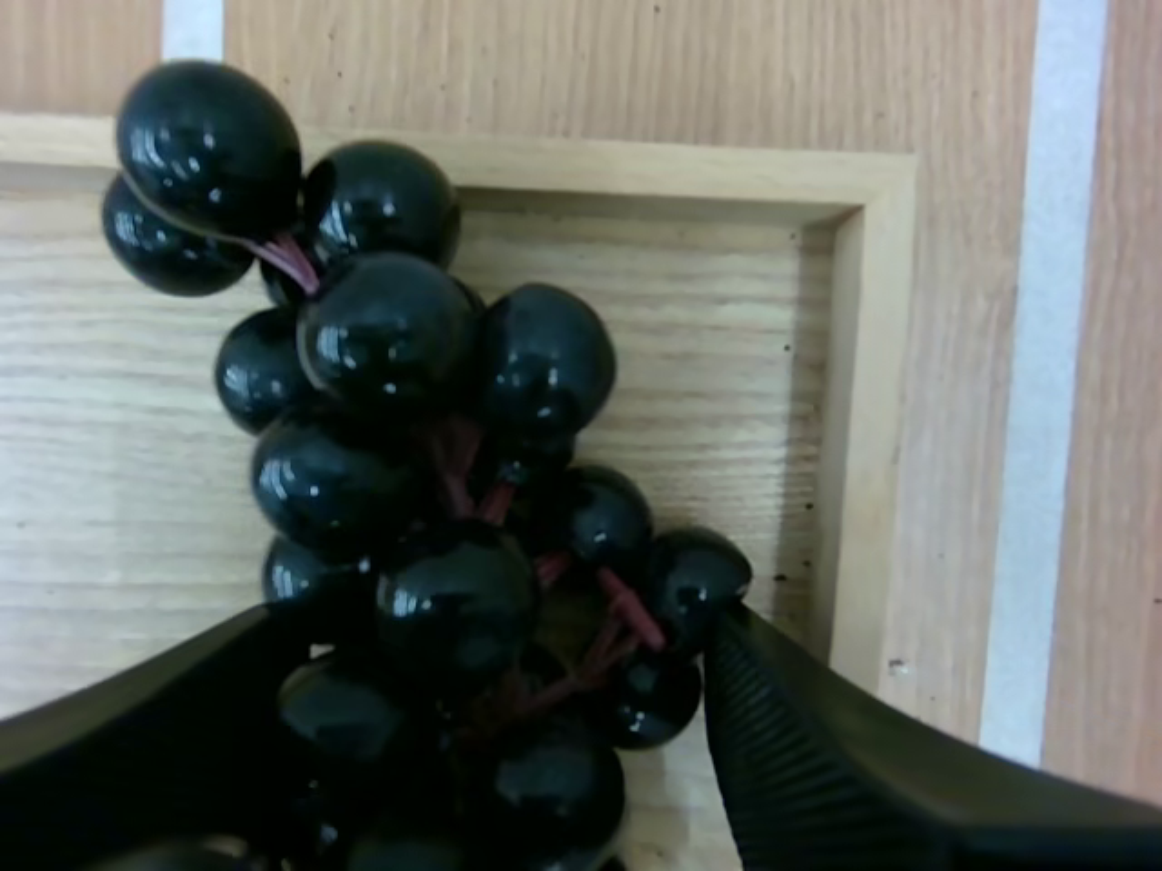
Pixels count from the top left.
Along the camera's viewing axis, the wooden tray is 12.3 centimetres out.
